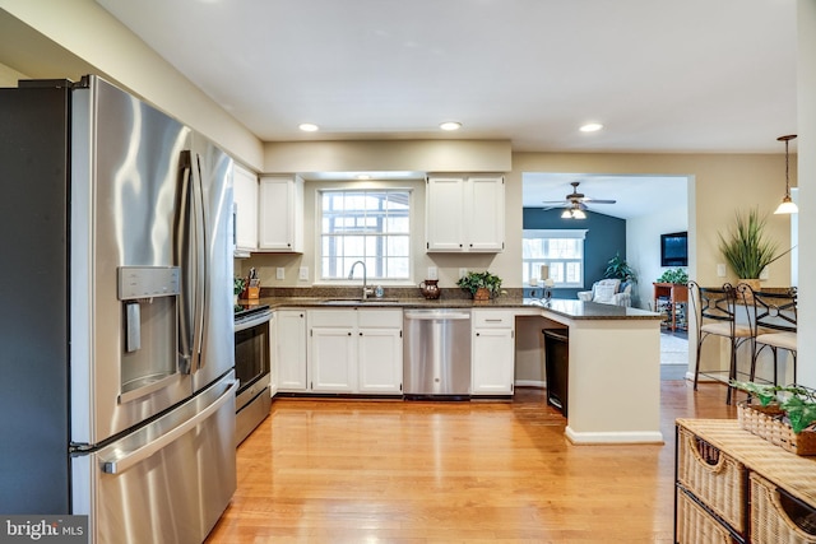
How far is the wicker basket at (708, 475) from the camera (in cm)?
136.3
